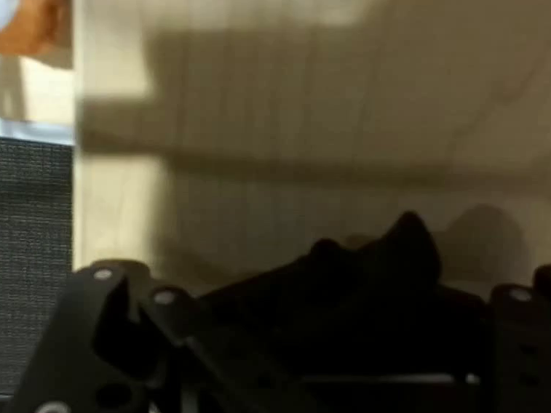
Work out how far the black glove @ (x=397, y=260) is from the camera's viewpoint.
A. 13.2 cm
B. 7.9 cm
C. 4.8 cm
A
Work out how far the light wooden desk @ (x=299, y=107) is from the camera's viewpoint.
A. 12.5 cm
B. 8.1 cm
A
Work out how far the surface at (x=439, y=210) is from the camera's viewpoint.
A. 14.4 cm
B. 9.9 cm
A
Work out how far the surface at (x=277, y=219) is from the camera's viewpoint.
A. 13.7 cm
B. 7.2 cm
A
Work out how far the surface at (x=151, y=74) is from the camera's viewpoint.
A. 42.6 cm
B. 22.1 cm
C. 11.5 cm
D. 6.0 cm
C
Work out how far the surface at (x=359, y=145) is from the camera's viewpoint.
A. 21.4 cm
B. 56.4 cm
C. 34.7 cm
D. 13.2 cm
D
